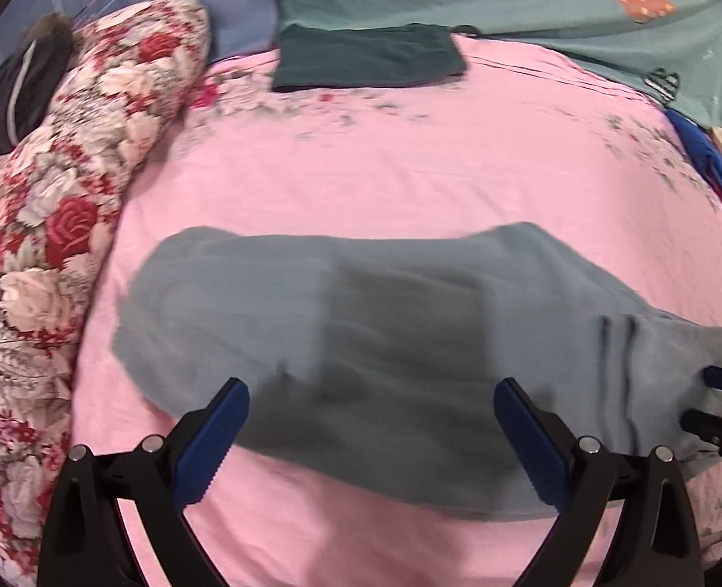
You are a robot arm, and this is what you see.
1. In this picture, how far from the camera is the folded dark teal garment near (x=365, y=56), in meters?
Roughly 0.321 m
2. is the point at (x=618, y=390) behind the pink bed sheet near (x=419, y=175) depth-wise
No
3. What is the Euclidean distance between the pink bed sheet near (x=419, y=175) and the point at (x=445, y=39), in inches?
Roughly 10.2 in
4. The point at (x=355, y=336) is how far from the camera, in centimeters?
Roughly 17.0 cm
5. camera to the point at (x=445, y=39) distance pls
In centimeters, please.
Roughly 30.1 cm
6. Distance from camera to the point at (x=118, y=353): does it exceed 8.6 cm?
Yes
